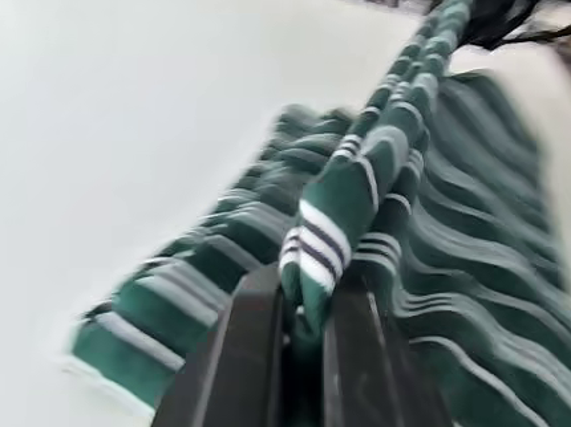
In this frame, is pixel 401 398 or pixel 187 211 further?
pixel 187 211

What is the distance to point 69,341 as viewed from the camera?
140 mm

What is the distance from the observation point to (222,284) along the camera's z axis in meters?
0.141

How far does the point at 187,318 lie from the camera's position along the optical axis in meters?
0.131

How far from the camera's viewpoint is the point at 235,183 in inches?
8.87

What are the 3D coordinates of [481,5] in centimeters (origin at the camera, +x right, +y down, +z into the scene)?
(12.3, -13.0, 25.8)

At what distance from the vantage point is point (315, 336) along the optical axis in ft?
0.236

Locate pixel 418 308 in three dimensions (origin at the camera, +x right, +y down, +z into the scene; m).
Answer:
(0.053, 0.038, 0.156)

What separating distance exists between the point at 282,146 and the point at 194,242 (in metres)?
0.106

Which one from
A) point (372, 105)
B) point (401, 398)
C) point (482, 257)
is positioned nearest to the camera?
point (401, 398)

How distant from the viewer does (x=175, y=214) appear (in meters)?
0.201

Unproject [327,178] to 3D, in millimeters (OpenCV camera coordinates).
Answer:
(9, -7, 83)

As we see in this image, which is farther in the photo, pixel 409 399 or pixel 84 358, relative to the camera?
pixel 84 358

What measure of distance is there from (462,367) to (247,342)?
0.102 m

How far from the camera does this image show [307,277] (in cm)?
7.5

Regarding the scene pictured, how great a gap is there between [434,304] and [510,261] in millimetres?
64

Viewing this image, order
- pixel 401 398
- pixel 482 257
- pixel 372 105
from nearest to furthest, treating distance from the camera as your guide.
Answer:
pixel 401 398 → pixel 372 105 → pixel 482 257

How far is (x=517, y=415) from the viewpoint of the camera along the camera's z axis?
133 millimetres

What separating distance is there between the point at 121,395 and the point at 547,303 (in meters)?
0.184

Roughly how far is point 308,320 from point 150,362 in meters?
0.071

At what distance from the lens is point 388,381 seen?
59 mm
